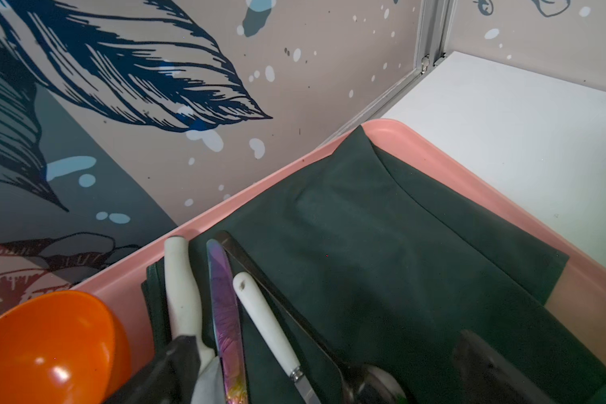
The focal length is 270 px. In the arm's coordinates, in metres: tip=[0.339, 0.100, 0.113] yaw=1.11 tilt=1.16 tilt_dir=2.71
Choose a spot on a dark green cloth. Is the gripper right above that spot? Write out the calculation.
Dark green cloth: at (399, 266)
Going straight down, the gripper lands at: (340, 381)
Error right in the image ≈ 0.048 m
Error up in the image ≈ 0.066 m
Image right, in the arm's axes = (cos(yaw), sin(yaw)) = (cos(1.11), sin(1.11)) = (0.445, 0.896)
Image up, in the arm's axes = (-sin(yaw), cos(yaw)) = (-0.896, 0.445)
Move = error right × image right + error up × image up = 0.048 × (0.445, 0.896) + 0.066 × (-0.896, 0.445) = (-0.038, 0.072) m
New position = tip + move = (0.339, 0.100) + (-0.038, 0.072) = (0.301, 0.172) m
Length of the move = √((-0.038)² + 0.072²) = 0.081 m
Lined up (within 0.02 m)? 0.081 ≥ 0.02, so no
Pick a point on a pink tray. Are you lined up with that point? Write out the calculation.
Pink tray: at (592, 302)
Going straight down, the gripper lands at: (340, 381)
Error right in the image ≈ 0.175 m
Error up in the image ≈ 0.040 m
Image right, in the arm's axes = (cos(yaw), sin(yaw)) = (cos(1.11), sin(1.11)) = (0.445, 0.896)
Image up, in the arm's axes = (-sin(yaw), cos(yaw)) = (-0.896, 0.445)
Move = error right × image right + error up × image up = 0.175 × (0.445, 0.896) + 0.040 × (-0.896, 0.445) = (0.042, 0.175) m
New position = tip + move = (0.339, 0.100) + (0.042, 0.175) = (0.381, 0.275) m
Length of the move = √(0.042² + 0.175²) = 0.180 m
Lined up (within 0.02 m)? 0.180 ≥ 0.02, so no
